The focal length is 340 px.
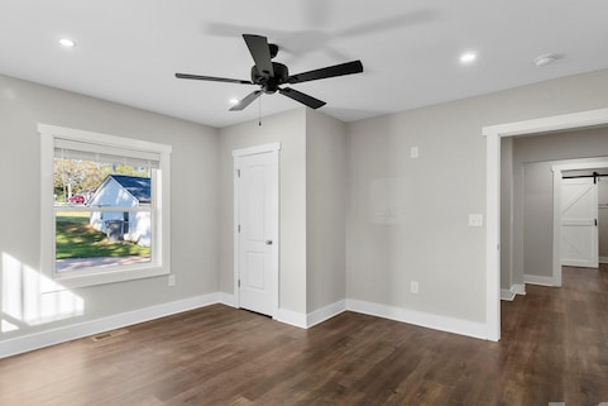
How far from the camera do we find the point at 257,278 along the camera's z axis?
445 centimetres

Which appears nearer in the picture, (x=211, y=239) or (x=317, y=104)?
(x=317, y=104)

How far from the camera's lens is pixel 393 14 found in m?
2.22

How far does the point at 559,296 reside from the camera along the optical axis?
555 centimetres

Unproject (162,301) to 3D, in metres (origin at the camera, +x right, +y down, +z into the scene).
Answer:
(-1.84, 1.27, 4.15)

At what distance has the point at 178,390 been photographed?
8.03 feet

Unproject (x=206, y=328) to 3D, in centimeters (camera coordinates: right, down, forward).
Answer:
(-114, 145, 378)

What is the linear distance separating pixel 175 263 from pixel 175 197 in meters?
0.87

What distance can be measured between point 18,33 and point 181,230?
2732 millimetres

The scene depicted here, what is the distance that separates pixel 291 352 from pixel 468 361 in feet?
5.23

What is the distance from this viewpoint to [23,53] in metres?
2.49

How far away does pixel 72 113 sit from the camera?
131 inches

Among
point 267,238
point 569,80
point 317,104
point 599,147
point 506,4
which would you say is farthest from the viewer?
point 599,147

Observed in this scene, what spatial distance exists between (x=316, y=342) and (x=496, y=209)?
2.31 metres

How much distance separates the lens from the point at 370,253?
454cm

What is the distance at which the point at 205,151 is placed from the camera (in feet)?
15.6

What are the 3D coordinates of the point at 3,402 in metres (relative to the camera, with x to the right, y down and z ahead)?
(-2.12, 1.40, 2.15)

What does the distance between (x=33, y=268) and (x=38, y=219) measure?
18.9 inches

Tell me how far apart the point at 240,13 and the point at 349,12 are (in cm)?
68

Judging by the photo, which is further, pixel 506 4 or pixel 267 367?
pixel 267 367

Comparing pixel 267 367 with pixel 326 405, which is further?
pixel 267 367

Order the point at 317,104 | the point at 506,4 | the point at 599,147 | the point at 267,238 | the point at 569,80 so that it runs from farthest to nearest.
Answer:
the point at 599,147 > the point at 267,238 > the point at 569,80 > the point at 317,104 > the point at 506,4

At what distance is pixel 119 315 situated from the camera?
3.69 metres
